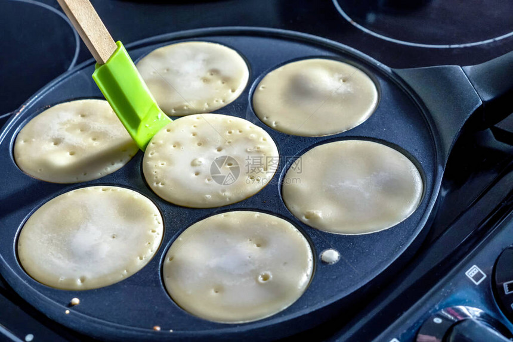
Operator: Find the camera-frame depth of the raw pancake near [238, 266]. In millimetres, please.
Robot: Around 417 mm.
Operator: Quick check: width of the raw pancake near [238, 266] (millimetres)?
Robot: Around 78 mm.
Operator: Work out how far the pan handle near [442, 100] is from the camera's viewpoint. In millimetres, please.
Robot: Around 475 mm.
